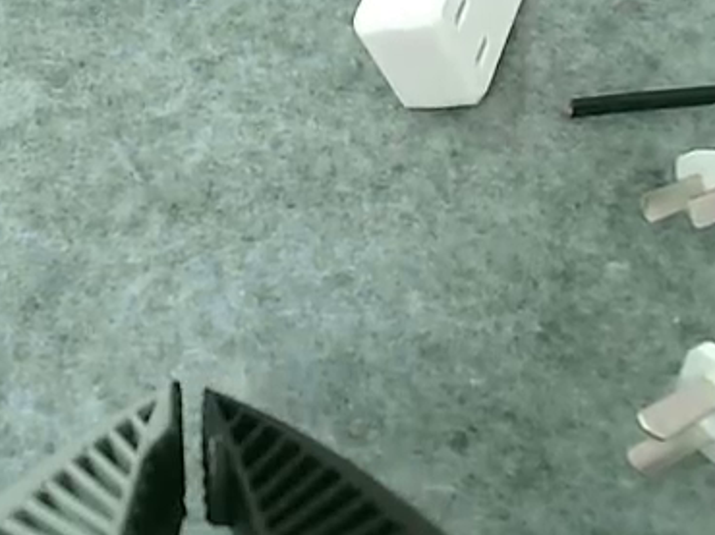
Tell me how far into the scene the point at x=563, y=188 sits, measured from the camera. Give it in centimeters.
Looks like 17.9 centimeters.
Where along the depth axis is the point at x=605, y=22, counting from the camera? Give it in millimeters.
Estimated at 190 millimeters.
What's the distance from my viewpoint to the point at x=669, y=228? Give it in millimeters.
The camera is 179 millimeters from the point at x=669, y=228.
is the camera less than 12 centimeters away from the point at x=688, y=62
No.
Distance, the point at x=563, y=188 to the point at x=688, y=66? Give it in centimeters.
Around 3.8 centimeters.
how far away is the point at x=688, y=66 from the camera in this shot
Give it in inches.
I'd estimate 7.4 inches.
